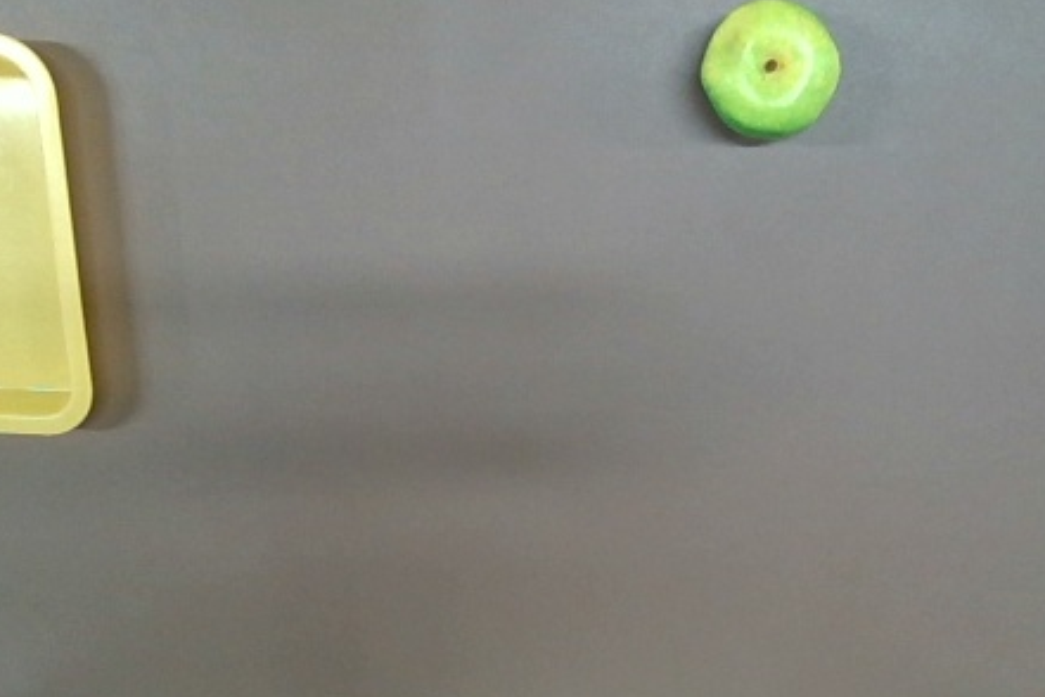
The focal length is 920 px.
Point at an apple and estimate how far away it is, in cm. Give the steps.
Location: (771, 69)
Edge pixels: (720, 119), (819, 20)
Apparent size = √((819 - 720)² + (119 - 20)²) = 140 px
True size ≈ 7.7 cm
Distance from the camera = focal length · true size / apparent size = 920 · 7.7 / 140 = 50.6 cm
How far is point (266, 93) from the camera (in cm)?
59.8
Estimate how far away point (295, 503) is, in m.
0.681
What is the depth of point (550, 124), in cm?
59.5
